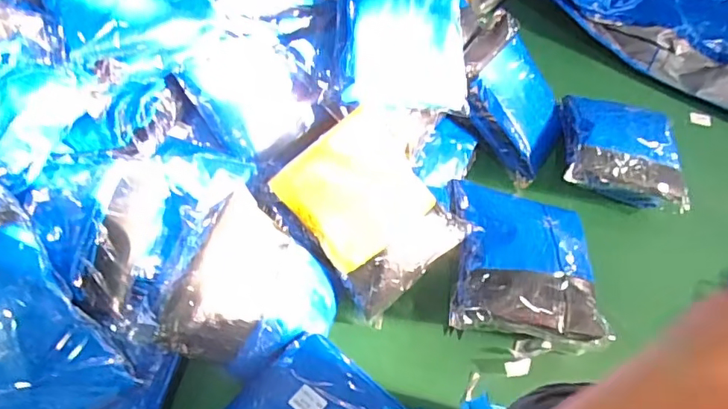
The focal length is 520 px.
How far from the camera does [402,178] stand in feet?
2.64

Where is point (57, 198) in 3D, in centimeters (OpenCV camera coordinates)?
(-37.0, -0.7, 62.7)

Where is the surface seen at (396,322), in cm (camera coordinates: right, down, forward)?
(5.1, 18.5, 81.5)

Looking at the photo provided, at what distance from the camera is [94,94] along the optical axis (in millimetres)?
656

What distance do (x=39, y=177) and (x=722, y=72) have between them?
133.8 cm

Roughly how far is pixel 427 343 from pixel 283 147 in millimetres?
392

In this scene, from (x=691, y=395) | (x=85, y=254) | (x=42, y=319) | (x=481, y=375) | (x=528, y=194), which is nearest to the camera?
(x=691, y=395)

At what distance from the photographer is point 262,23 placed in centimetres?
78.9

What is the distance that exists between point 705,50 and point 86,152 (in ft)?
4.42

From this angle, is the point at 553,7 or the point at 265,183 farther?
the point at 553,7

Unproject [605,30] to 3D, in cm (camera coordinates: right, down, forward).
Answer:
(58.4, -42.2, 125.5)

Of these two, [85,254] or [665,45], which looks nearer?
[85,254]

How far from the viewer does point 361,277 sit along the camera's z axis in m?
0.75

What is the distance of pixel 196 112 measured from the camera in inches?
31.48

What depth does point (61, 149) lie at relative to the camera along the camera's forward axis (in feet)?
2.33

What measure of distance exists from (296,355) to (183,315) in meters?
0.15

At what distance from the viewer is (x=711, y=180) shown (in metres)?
1.03

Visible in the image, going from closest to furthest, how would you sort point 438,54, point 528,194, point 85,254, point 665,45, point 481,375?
point 85,254 → point 481,375 → point 438,54 → point 528,194 → point 665,45

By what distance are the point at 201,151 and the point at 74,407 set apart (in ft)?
1.26

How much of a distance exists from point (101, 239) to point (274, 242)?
8.16 inches

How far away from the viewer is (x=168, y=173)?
0.74 m

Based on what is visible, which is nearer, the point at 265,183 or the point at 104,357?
the point at 104,357

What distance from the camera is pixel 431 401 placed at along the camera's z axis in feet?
2.45
